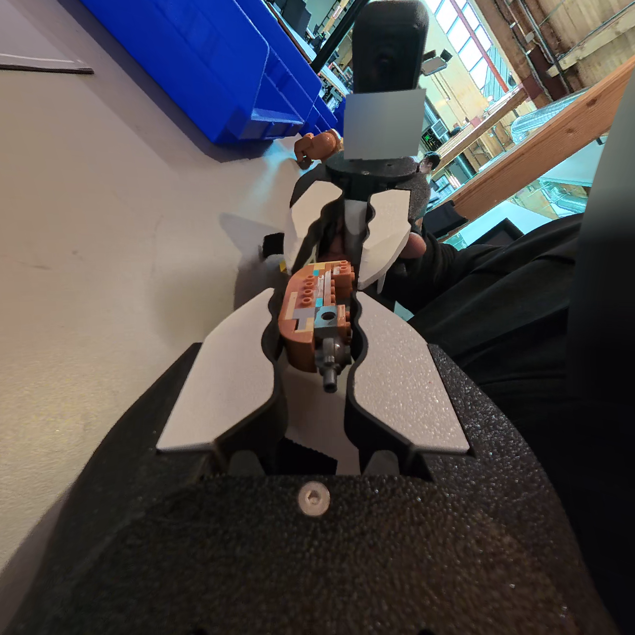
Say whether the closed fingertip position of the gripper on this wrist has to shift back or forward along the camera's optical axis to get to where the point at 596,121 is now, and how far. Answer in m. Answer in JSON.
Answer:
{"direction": "forward", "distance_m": 1.035}

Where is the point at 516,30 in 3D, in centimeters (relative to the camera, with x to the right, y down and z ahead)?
(285.4, -411.6, 382.2)

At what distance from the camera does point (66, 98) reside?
0.18 m

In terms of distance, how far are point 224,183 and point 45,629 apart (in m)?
0.29

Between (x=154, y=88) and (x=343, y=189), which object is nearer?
(x=343, y=189)

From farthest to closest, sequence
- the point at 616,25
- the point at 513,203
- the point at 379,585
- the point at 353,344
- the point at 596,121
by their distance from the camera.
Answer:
the point at 513,203
the point at 616,25
the point at 596,121
the point at 353,344
the point at 379,585

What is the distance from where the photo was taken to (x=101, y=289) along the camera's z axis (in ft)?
0.43

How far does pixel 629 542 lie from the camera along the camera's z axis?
122 millimetres

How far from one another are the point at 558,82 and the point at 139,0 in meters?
5.99

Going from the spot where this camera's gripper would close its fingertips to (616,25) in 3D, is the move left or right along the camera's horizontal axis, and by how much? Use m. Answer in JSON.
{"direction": "right", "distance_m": 3.141}

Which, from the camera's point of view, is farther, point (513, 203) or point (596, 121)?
point (513, 203)

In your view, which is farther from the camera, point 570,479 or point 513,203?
point 513,203

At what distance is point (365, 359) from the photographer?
85 millimetres

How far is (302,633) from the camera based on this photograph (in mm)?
36

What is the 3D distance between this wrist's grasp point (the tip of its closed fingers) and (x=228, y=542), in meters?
0.11

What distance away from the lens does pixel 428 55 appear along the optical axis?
9.920 ft

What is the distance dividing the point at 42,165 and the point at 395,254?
0.652ft

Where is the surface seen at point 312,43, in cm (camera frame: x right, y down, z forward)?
(-10.1, -509.1, 495.0)

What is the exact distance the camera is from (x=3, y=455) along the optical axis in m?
0.09

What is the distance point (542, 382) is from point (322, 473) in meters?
0.16

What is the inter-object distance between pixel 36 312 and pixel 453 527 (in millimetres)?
158

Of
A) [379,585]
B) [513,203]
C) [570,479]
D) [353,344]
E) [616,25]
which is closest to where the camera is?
[379,585]

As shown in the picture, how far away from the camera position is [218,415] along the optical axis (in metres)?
0.07

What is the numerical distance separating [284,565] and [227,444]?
1.09 inches

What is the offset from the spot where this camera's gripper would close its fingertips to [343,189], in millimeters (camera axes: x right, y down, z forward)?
(21, -89, 65)

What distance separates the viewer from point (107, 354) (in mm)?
120

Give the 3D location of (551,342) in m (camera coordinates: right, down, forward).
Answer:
(0.168, 0.018, 0.191)
